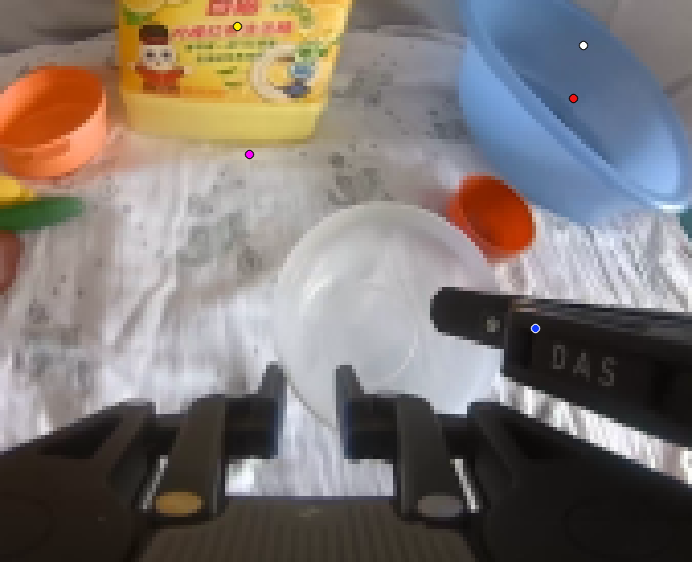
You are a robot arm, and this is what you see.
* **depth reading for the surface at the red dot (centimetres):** 43.8
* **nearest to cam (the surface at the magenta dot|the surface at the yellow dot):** surface at the yellow dot
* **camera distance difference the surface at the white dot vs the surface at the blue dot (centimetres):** 28.6
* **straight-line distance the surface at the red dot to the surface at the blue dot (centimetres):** 45.7
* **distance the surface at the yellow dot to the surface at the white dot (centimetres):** 38.5
